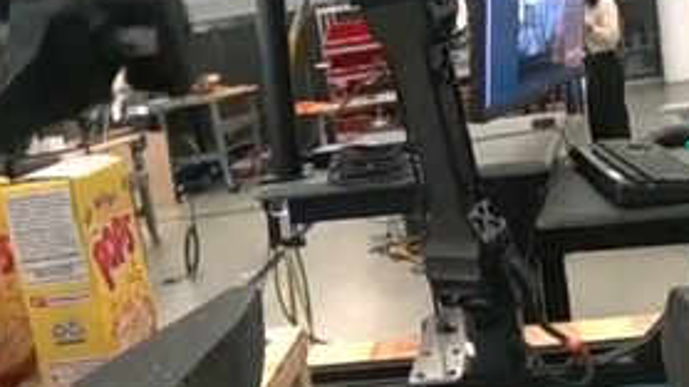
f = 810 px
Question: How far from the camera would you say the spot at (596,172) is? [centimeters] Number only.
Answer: 123.9

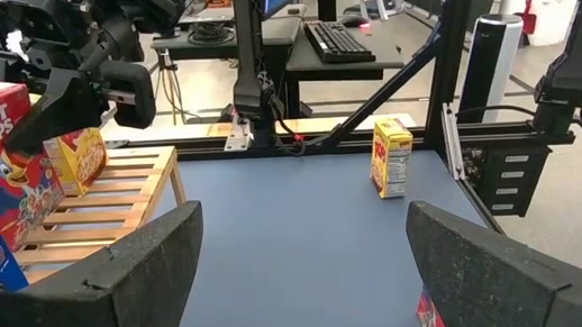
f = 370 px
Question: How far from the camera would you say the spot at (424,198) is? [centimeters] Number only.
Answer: 64.7

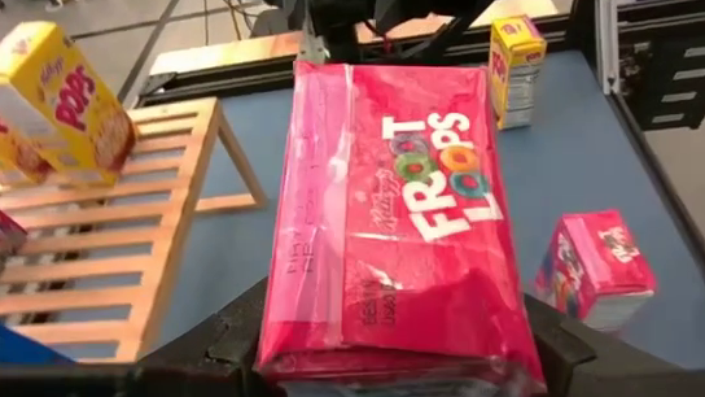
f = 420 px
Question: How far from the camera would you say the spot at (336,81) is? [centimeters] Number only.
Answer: 9.5

